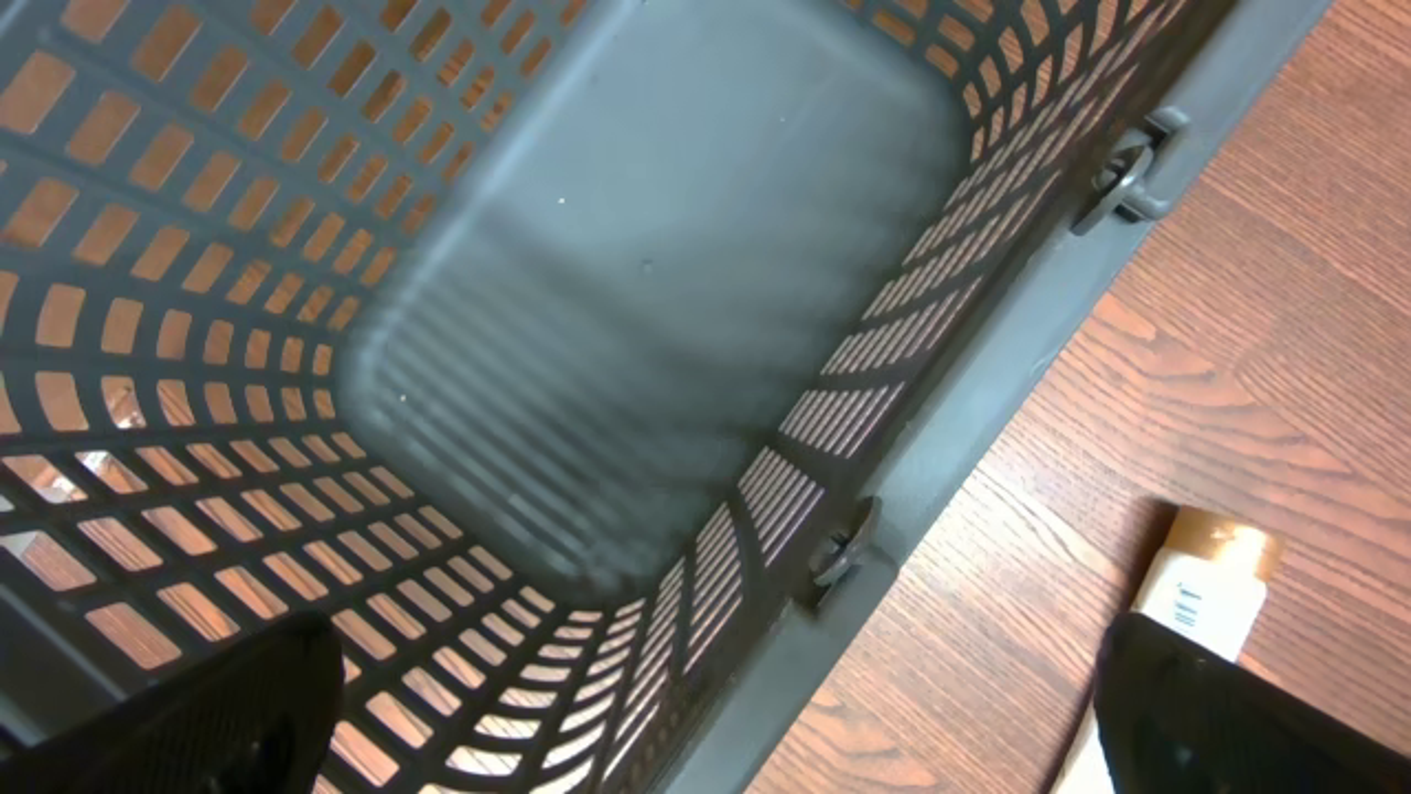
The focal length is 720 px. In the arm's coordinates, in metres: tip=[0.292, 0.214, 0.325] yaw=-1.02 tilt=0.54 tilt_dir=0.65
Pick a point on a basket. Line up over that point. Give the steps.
Basket: at (662, 331)
Going straight down, the gripper lands at: (737, 512)
Gap right in the picture ~ -0.044 m
Gap up in the picture ~ 0.098 m
Picture right, in the arm's axes = (cos(yaw), sin(yaw)) = (cos(-1.02), sin(-1.02)) = (0.523, -0.852)
Picture up, in the arm's axes = (-sin(yaw), cos(yaw)) = (0.852, 0.523)
Move = gap right * picture right + gap up * picture up = -0.044 * (0.523, -0.852) + 0.098 * (0.852, 0.523) = (0.060, 0.089) m
Target = tip + move = (0.292, 0.214) + (0.060, 0.089) = (0.352, 0.303) m
Length of the move = sqrt(0.060**2 + 0.089**2) = 0.107 m
Already lined up (within 0.02 m)? 0.107 >= 0.02, so no
